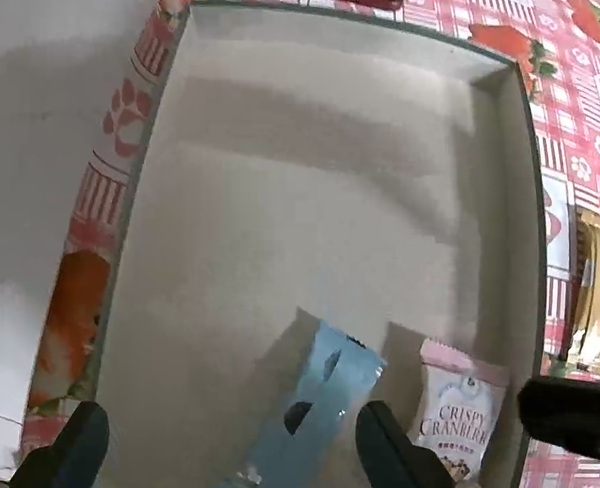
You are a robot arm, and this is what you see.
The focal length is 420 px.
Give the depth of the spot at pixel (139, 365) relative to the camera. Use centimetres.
19.2
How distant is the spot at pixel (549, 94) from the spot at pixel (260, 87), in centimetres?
22.0
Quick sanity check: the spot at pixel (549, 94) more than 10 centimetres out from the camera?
Yep.
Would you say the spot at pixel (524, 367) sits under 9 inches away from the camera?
Yep.
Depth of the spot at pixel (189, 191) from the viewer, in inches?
8.7
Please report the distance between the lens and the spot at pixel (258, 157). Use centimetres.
22.9
